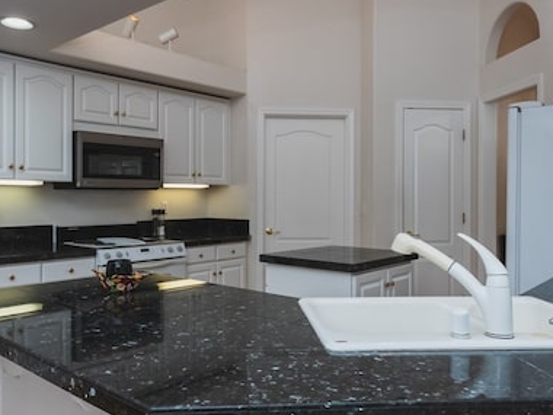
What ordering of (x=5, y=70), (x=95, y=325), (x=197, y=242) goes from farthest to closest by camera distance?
1. (x=197, y=242)
2. (x=5, y=70)
3. (x=95, y=325)

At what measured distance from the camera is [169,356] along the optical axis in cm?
107

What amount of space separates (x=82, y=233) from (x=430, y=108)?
119 inches

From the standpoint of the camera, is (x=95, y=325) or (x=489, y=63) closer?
(x=95, y=325)

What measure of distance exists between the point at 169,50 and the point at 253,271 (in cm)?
204

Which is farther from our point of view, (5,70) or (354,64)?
(354,64)

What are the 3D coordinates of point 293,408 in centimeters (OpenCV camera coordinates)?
(3, 32, 79)

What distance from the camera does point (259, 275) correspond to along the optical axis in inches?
182

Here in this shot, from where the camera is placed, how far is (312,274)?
2.75 m

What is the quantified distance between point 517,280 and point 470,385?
193cm

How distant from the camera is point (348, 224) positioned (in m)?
4.58

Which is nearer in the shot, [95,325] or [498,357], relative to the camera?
[498,357]

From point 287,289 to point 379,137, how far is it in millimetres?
1949

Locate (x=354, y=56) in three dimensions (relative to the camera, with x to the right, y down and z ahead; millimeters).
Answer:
(722, -1389, 4614)

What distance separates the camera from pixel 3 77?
327 cm

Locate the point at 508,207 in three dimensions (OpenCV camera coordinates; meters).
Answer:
(1.26, 0.00, 2.66)

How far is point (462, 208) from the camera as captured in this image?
4.28 m

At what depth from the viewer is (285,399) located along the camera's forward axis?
0.81 m

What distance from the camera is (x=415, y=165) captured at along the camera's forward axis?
4.29 metres

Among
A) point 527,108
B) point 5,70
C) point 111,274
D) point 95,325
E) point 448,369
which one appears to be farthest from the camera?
point 5,70

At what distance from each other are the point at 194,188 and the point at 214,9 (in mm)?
1734

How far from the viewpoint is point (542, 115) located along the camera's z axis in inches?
98.4

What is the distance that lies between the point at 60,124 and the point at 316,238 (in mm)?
2310
